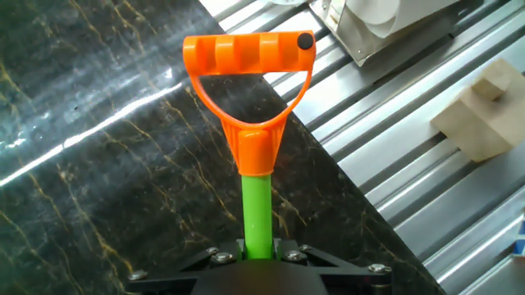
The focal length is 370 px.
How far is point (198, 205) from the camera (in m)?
0.354
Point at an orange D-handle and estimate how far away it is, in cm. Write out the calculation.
Location: (261, 52)
Edge pixels: (248, 34), (255, 176)
Span in pixels = √((255 − 248)² + (176 − 34)²) = 142 px
Physical span ≈ 5.5 cm
Depth = focal length × physical span / span in pixels = 370 × 5.5 / 142 = 14.3 cm
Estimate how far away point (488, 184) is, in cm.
35.8
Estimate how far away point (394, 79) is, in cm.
38.8
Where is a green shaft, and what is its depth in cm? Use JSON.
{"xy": [257, 238], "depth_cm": 15.2}
